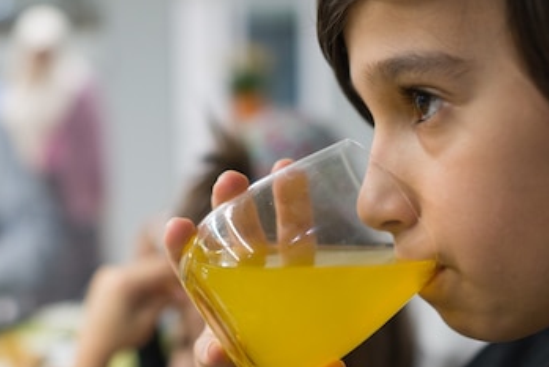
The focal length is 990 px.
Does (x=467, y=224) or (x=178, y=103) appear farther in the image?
(x=178, y=103)

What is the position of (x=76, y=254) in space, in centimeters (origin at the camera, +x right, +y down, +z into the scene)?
(-66, 24, 329)

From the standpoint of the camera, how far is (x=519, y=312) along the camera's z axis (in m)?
0.67

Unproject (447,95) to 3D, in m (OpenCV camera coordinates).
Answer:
(0.11, -0.06, 0.65)

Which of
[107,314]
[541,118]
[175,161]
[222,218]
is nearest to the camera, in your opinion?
[541,118]

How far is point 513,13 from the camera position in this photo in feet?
2.03

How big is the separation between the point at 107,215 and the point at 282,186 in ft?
8.33

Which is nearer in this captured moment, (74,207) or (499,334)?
(499,334)

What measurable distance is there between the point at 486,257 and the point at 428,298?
2.8 inches

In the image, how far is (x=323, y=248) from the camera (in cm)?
76

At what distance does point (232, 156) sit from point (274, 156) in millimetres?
319

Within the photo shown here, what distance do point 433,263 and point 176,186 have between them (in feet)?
7.89

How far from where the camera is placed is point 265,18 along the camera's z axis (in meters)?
5.93

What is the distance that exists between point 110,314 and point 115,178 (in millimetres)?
1673

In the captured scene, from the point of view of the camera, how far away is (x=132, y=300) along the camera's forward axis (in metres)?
1.46

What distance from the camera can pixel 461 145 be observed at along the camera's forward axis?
2.12 ft

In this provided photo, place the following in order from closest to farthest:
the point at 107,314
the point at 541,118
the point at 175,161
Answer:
1. the point at 541,118
2. the point at 107,314
3. the point at 175,161

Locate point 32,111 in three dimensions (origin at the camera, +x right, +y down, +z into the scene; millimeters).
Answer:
(-805, -240, 3295)

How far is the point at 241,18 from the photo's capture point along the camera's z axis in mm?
6155

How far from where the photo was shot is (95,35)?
3.33m

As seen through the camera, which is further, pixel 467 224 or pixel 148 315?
pixel 148 315

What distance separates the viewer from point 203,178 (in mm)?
1398

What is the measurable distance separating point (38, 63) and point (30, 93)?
124 millimetres
